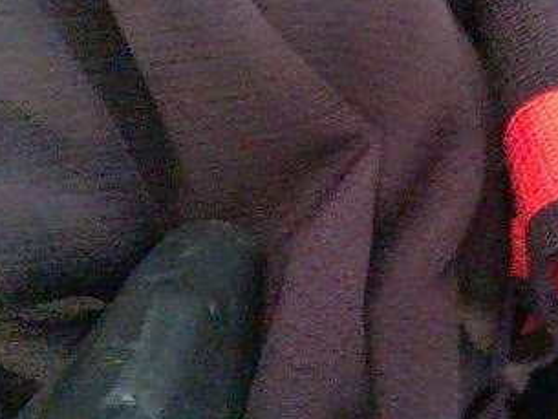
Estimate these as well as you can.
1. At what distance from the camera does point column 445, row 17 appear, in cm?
9.7cm
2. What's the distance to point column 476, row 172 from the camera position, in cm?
9.6cm
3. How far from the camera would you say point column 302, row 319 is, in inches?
3.5in
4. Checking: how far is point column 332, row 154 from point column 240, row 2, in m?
0.023m
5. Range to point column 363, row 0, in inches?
3.6in
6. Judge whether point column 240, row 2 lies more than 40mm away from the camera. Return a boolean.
true
